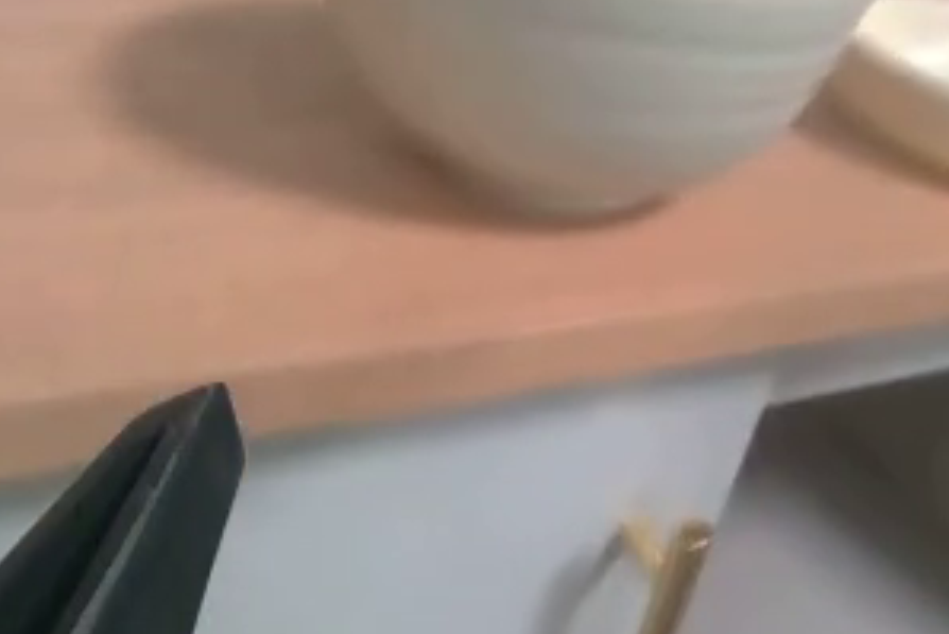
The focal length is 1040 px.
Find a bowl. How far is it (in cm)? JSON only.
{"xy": [600, 17], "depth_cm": 19.5}
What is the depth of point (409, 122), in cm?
24.4
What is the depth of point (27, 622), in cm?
8.8
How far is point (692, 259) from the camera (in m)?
0.240
